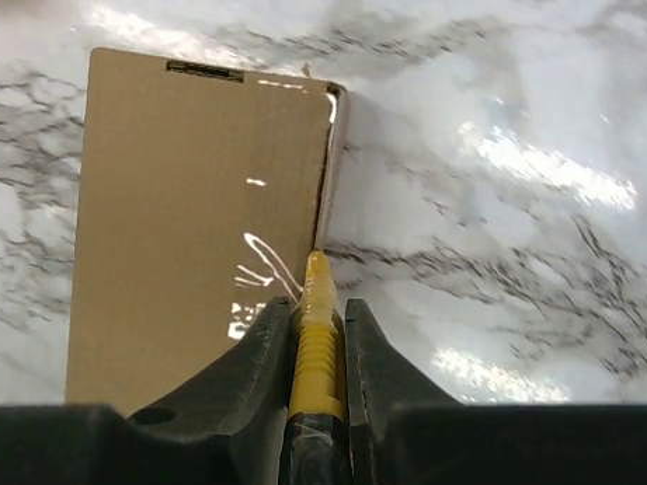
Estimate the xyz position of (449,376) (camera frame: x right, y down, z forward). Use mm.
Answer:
(60, 63, 259)

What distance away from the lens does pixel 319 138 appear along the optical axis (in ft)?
0.645

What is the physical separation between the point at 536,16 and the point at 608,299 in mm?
127

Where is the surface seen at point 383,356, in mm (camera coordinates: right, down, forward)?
(11, 21, 101)

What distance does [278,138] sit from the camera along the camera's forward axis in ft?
0.643

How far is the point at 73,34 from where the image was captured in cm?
26.3

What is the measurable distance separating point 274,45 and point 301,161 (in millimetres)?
78

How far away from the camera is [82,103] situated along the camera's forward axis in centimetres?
26.8

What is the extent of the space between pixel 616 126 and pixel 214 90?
0.544 feet

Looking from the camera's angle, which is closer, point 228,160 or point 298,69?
point 228,160

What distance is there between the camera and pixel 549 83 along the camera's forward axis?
229mm

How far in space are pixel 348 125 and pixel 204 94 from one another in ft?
0.245

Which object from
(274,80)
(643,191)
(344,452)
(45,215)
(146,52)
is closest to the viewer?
(344,452)

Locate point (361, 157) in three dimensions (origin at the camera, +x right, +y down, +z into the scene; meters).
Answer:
(0.017, -0.038, 0.249)

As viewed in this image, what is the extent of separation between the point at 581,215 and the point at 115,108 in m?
0.195

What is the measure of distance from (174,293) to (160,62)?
0.276 ft

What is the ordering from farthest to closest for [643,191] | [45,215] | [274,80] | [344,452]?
1. [45,215]
2. [643,191]
3. [274,80]
4. [344,452]

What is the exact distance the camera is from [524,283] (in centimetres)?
24.6

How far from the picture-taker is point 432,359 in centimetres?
25.9

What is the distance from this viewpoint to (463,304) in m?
0.252

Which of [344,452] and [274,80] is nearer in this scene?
[344,452]

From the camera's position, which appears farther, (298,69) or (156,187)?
(298,69)

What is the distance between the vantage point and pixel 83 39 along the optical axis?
0.861 ft
